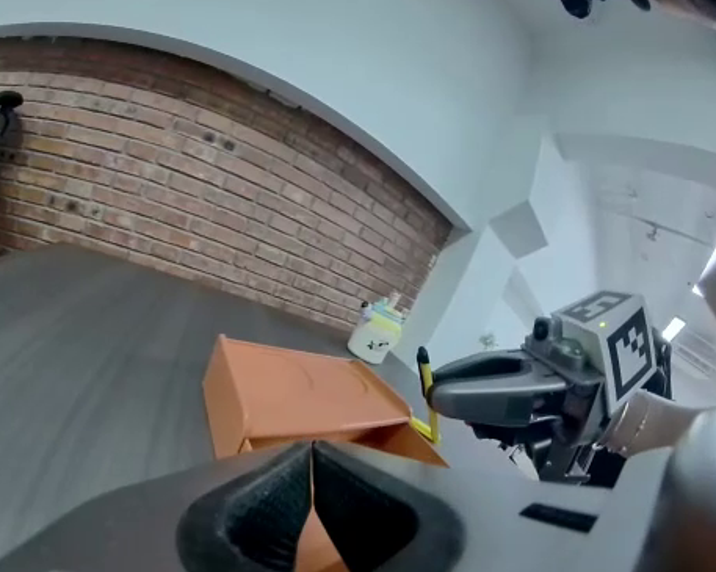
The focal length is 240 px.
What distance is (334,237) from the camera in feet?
3.08

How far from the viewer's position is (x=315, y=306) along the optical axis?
0.97 metres

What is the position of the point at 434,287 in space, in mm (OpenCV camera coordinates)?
(387, 3, 1211)

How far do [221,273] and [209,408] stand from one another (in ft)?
2.16

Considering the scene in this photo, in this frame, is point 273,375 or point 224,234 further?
point 224,234

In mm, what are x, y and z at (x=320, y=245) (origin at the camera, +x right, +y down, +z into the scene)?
(-142, -160, 917)

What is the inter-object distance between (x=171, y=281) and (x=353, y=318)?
768 mm

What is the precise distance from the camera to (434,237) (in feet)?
3.99

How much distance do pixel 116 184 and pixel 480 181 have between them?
1.47 metres

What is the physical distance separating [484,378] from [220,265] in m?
0.82

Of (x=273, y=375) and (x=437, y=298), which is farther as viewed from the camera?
(x=437, y=298)

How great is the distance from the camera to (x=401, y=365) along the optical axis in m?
0.80

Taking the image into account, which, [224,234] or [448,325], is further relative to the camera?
[448,325]

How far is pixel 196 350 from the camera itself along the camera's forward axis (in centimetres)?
29.9

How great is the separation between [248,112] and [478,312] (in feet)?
4.47

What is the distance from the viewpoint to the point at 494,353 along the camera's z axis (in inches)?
8.69

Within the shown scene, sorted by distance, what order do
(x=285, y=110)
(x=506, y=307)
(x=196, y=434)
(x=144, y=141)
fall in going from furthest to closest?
(x=506, y=307) → (x=285, y=110) → (x=144, y=141) → (x=196, y=434)

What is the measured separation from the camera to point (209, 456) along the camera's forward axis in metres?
0.15

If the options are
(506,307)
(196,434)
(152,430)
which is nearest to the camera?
(152,430)

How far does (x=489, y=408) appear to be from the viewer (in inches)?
5.97

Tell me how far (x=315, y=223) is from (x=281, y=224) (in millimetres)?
132

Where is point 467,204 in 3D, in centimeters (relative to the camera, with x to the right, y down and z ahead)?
(51.7, -38.6, 110.4)

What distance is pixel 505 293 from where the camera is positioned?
1794mm
